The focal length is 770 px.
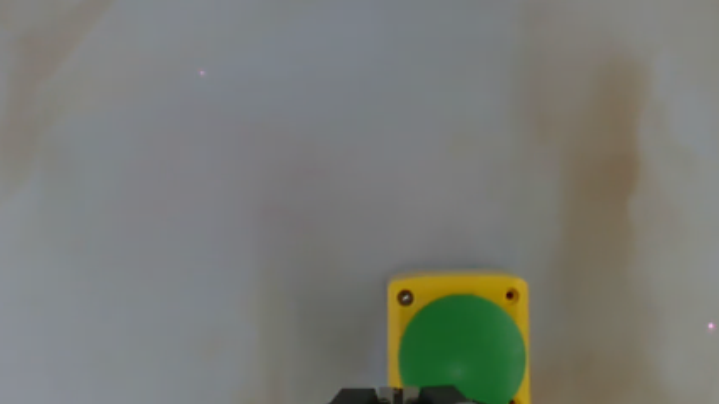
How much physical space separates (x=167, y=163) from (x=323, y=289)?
0.364ft

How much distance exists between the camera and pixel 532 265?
0.43 metres

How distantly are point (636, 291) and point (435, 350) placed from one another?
144mm

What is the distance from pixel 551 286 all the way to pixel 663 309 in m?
0.07

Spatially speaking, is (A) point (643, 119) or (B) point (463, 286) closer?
(B) point (463, 286)

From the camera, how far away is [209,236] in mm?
433

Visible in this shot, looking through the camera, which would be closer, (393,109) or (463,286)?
(463,286)

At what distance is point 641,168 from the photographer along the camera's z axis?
42.7 centimetres

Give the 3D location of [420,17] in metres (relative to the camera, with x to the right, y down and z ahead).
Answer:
(0.034, -0.103, 0.428)

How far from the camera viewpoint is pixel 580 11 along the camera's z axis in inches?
16.78

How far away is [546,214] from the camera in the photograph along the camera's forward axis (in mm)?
429

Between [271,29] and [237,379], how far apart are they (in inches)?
7.71

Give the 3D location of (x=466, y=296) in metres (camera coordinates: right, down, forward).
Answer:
(0.050, 0.044, 0.355)

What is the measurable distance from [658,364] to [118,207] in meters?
0.32

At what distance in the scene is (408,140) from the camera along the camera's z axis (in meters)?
0.43

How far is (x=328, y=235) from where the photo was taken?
1.416 ft

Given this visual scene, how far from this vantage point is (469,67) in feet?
1.41

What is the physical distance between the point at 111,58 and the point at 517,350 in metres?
0.27

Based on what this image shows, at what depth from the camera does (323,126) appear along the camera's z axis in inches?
16.95

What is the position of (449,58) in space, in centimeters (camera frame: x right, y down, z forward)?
(5.1, -8.1, 42.9)
